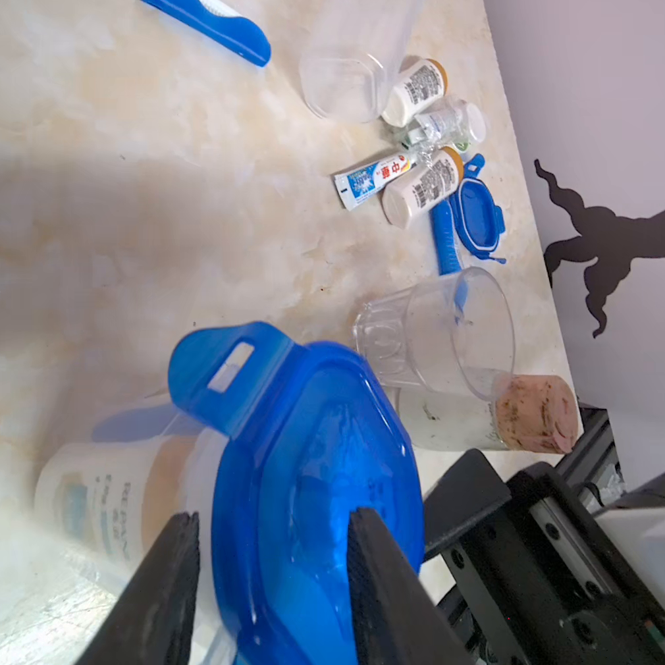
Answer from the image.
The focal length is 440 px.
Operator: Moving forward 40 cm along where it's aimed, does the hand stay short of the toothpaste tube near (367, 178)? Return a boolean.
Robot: false
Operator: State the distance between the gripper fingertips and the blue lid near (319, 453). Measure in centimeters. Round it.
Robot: about 3 cm
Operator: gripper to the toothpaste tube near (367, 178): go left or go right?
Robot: right
